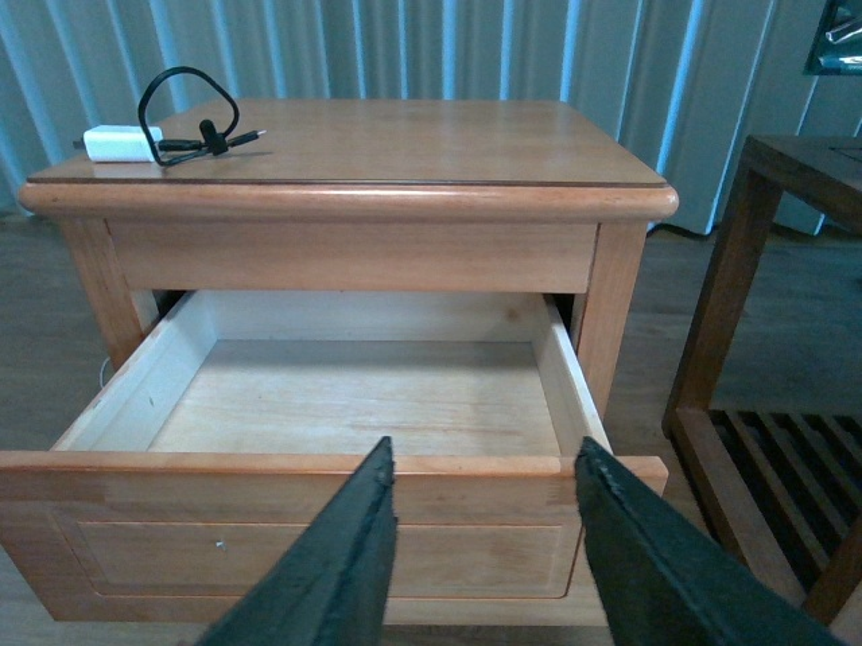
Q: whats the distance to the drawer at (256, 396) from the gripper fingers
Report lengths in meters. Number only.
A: 0.414
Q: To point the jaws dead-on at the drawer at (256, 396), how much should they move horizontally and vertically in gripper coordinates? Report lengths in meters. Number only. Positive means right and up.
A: -0.166, -0.222
